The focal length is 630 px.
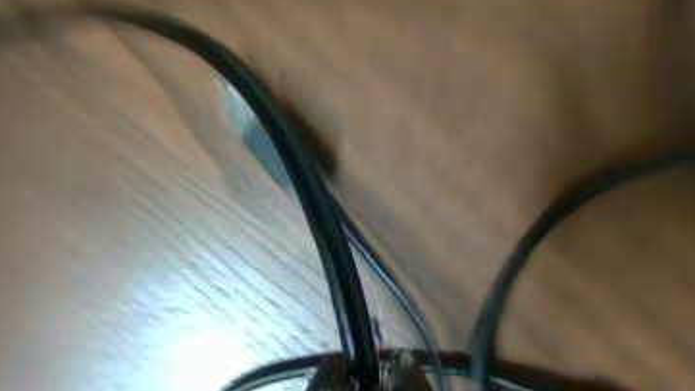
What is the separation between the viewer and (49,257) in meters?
0.221

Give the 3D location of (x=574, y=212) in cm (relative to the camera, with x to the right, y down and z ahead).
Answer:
(6.9, 0.5, 18.9)

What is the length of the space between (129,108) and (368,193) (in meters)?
0.087

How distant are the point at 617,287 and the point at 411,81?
0.089 metres

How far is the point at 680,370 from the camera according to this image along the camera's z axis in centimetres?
18.4

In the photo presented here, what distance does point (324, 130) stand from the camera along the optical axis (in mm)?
202

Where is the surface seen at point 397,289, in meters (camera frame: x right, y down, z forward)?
(0.016, 0.030, 0.198)

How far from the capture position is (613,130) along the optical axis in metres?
0.187

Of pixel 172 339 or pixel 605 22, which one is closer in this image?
pixel 605 22

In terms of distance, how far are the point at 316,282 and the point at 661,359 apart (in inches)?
4.24

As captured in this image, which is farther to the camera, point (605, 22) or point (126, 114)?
point (126, 114)

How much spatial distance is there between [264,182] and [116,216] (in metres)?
0.054

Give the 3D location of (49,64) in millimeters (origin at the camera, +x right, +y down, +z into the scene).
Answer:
(-105, -46, 220)

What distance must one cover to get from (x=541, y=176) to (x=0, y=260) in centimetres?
18.9

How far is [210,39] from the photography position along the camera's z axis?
0.686 feet

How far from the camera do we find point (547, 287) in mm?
190

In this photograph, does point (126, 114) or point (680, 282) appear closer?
point (680, 282)

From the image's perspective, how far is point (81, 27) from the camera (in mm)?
218

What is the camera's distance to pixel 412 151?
197 mm

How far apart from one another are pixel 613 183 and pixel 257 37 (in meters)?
0.122

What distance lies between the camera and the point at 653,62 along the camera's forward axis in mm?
184
